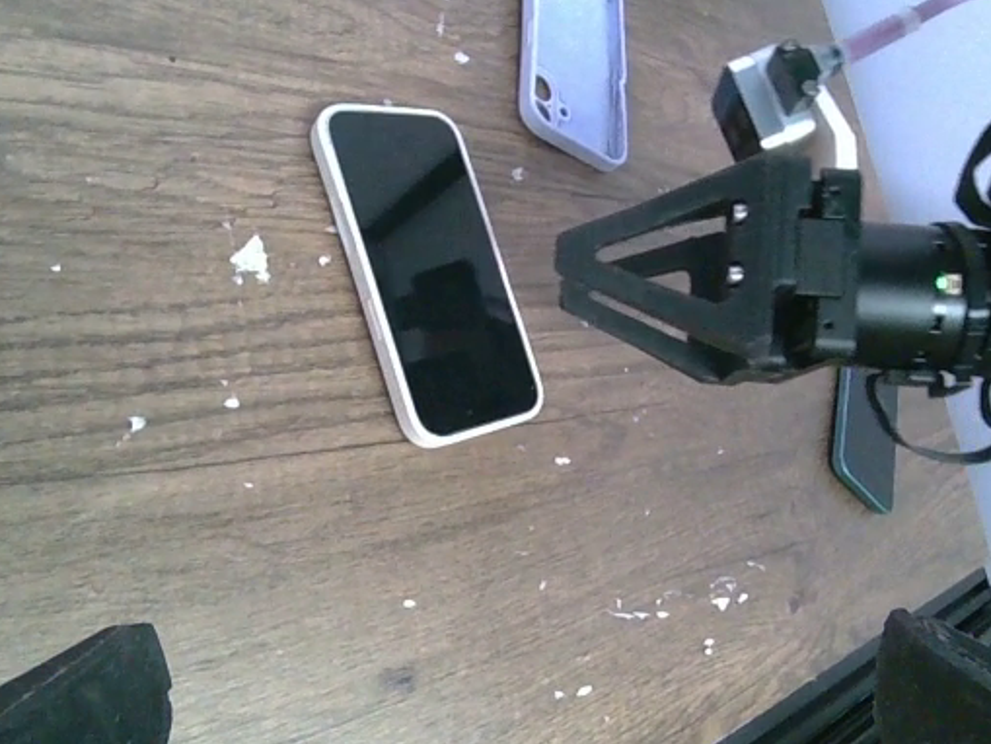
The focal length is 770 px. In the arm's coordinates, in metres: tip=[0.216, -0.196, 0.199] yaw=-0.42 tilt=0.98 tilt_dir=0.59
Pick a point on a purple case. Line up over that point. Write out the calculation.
Purple case: at (577, 41)
Where the gripper would land: (139, 667)
Offset right in the image ≈ 0.189 m
Offset up in the image ≈ 0.351 m
Image right, in the arm's axes = (cos(yaw), sin(yaw)) = (cos(-0.42), sin(-0.42)) = (0.913, -0.408)
Image up, in the arm's axes = (-sin(yaw), cos(yaw)) = (0.408, 0.913)
Move = offset right · image right + offset up · image up = 0.189 · (0.913, -0.408) + 0.351 · (0.408, 0.913) = (0.316, 0.243) m
New position = tip + move = (0.216, -0.196) + (0.316, 0.243) = (0.532, 0.047) m
Length of the move = √(0.316² + 0.243²) = 0.399 m
Already lined up (within 0.02 m)? 0.399 ≥ 0.02, so no
